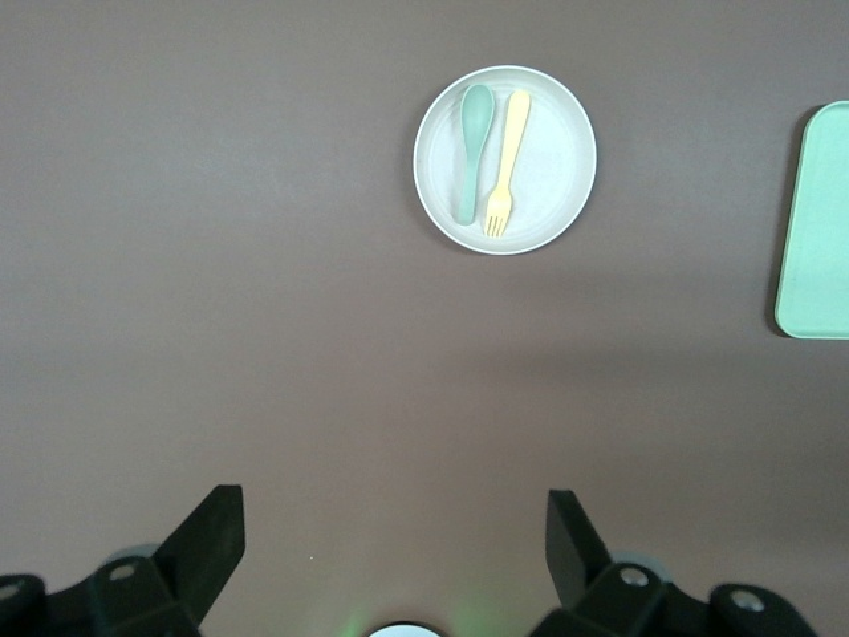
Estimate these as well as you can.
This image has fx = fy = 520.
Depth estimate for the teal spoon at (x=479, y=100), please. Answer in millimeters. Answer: approx. 551 millimeters
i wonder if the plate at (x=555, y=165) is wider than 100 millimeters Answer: yes
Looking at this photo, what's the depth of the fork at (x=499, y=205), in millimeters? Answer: approx. 580 millimeters
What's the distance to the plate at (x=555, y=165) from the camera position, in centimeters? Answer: approx. 57.9 centimeters
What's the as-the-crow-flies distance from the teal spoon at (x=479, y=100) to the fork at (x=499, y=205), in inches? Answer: approx. 4.5 inches
